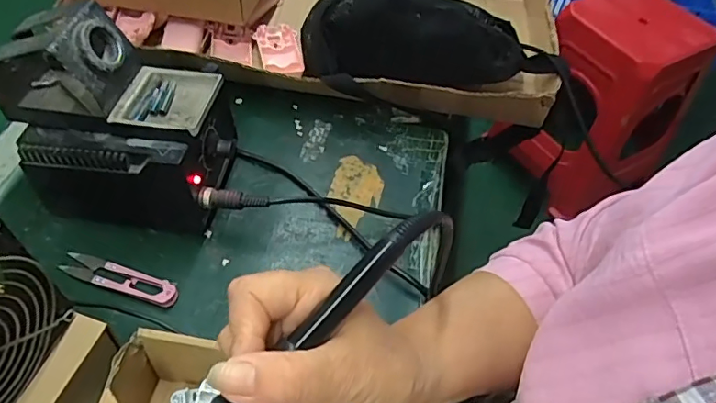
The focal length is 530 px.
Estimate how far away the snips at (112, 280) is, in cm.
43.0
